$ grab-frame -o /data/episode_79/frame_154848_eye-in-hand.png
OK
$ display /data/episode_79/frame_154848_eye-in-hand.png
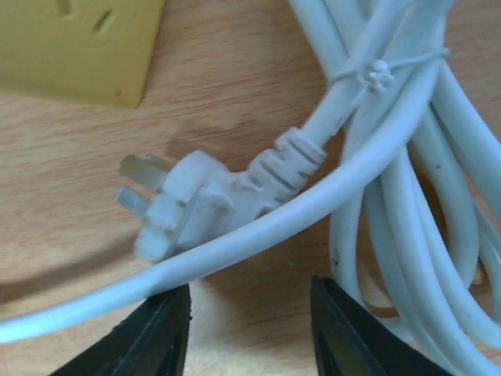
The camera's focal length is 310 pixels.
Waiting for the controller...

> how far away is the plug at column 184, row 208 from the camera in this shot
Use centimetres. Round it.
About 8 cm.
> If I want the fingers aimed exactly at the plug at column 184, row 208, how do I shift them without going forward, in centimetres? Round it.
2 cm left and 3 cm up.
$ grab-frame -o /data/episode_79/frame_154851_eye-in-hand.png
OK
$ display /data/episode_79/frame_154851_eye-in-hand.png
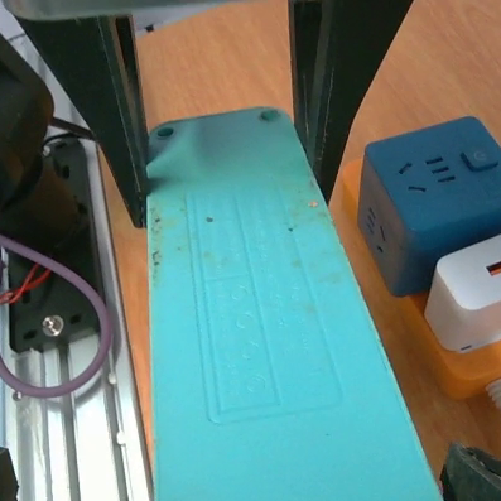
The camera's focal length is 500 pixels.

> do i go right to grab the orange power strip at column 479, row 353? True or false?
True.
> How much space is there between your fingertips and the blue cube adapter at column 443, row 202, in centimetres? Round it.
About 18 cm.
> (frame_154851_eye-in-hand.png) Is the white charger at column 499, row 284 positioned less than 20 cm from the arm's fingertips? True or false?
True.
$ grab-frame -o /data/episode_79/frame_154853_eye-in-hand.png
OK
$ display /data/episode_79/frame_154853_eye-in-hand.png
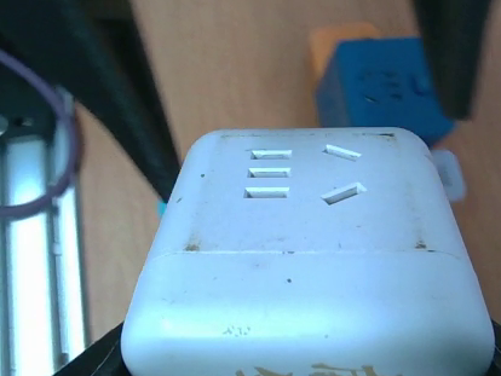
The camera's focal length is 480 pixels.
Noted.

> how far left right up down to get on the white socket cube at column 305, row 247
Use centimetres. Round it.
0 cm left and 3 cm up.
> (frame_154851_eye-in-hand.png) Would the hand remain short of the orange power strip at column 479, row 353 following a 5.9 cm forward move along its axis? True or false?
True.
